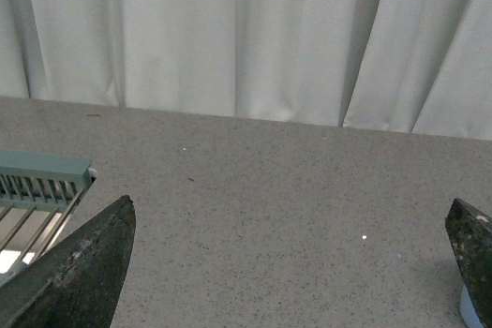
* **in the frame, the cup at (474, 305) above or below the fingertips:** below
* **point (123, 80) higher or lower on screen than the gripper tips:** higher
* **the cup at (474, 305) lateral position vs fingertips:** right 4.3 centimeters
